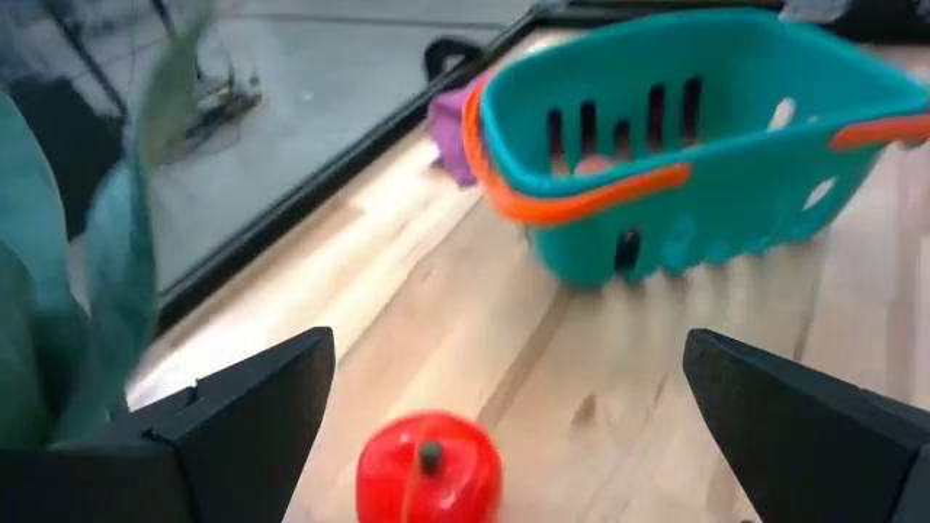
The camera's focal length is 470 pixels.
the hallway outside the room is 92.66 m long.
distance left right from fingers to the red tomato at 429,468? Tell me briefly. 25 millimeters left or so.
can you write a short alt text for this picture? a robot gripper hovers over a wooden table with a shiny red object and a plastic basket on it.
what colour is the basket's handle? bright orange
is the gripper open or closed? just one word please open
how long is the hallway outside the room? the hallway outside the room is 92.66 m long.
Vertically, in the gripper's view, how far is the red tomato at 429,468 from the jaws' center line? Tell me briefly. That's 75 millimeters down, gripper frame.
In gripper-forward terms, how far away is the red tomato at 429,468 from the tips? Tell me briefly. I'd say 42 millimeters.
